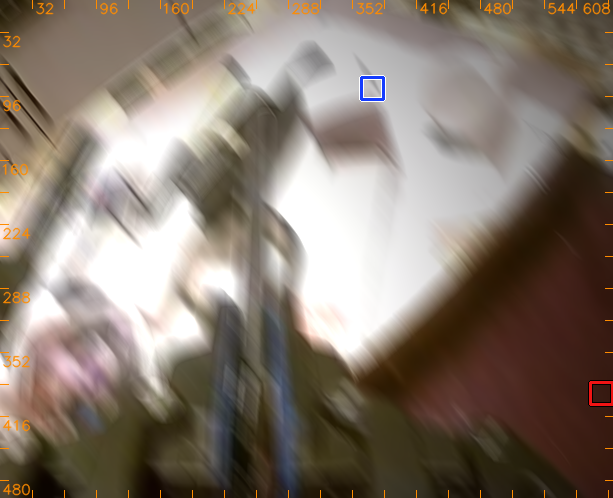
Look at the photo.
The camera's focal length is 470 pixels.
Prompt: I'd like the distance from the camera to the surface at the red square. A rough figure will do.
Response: 6 inches

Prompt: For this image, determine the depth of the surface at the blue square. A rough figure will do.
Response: 7 inches

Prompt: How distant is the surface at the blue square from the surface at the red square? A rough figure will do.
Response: 6 inches

